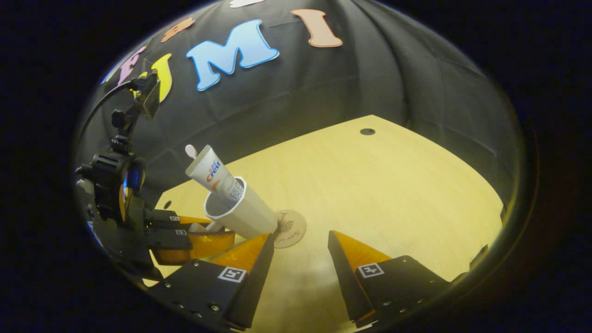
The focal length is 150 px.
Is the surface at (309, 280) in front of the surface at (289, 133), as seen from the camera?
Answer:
yep
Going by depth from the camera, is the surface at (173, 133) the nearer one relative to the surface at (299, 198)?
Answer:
nope
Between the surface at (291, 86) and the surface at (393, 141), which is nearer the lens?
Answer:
the surface at (393, 141)
